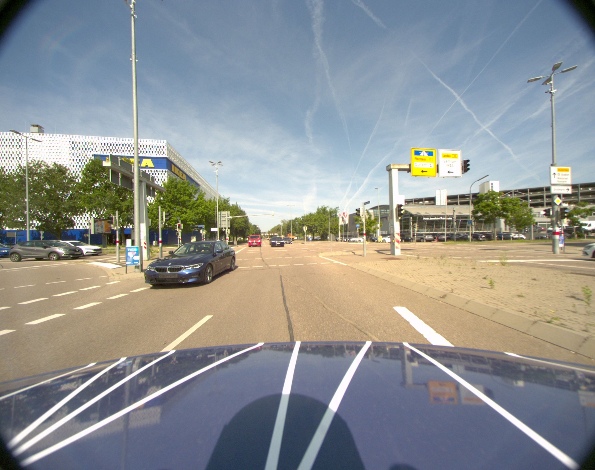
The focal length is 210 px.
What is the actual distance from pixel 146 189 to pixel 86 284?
9.67 meters

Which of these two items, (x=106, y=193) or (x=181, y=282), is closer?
(x=181, y=282)

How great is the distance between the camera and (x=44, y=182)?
138 ft

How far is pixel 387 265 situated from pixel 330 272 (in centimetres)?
256

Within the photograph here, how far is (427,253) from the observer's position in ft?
54.3

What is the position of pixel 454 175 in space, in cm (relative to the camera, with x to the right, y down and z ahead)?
(1014, -400, 1363)

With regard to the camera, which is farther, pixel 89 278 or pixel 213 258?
pixel 89 278

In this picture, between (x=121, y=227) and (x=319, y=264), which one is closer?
(x=319, y=264)

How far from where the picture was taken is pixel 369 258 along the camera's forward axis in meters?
13.4

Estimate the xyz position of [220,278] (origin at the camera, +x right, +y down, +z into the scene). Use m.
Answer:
(-3.21, 1.68, 8.57)

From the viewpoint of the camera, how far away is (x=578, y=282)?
534 centimetres

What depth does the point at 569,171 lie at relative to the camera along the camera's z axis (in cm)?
1441

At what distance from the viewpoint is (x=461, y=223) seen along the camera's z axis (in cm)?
6435

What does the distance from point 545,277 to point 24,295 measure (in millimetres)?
16018

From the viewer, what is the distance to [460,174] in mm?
13679

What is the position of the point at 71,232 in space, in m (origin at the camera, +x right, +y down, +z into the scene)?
(-59.33, -1.32, 54.51)

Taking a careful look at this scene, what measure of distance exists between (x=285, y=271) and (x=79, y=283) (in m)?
8.22

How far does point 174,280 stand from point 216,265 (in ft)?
5.38

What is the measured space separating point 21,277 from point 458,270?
1921 centimetres

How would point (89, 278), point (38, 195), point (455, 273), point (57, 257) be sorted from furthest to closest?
point (38, 195), point (57, 257), point (89, 278), point (455, 273)

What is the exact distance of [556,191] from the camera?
14478 millimetres

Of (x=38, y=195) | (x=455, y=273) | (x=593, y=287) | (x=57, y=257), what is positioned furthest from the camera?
(x=38, y=195)

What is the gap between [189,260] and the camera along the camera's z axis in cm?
694
